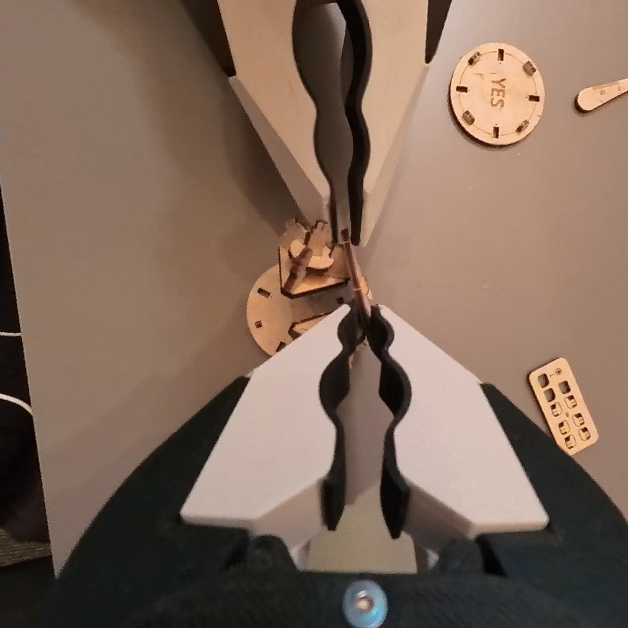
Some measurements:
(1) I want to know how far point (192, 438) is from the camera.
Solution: 8.1 centimetres
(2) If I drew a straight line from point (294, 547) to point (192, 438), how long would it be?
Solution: 3.0 centimetres
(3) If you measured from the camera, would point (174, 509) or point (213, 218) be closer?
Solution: point (174, 509)
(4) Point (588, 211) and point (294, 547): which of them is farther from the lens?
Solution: point (588, 211)
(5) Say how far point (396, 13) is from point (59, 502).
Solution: 25.3 centimetres
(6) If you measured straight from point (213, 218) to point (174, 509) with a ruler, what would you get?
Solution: 16.4 centimetres
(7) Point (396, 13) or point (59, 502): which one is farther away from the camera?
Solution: point (59, 502)
